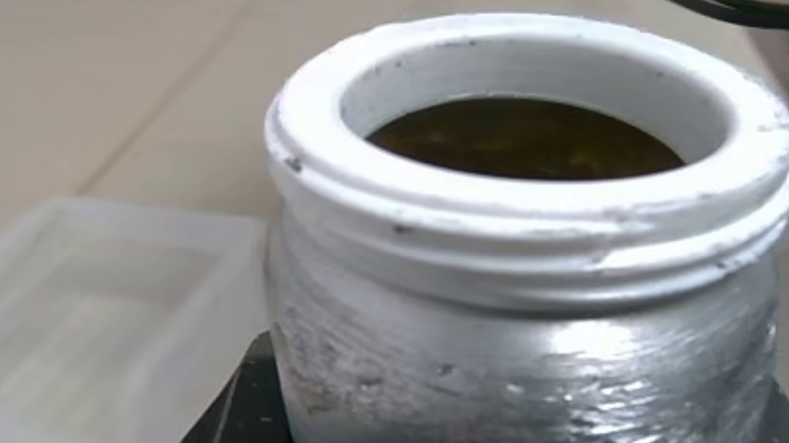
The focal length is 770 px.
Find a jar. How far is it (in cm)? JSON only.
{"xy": [576, 331], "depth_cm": 5.3}
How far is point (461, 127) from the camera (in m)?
0.074
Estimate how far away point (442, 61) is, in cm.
7.0
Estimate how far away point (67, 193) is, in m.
0.395
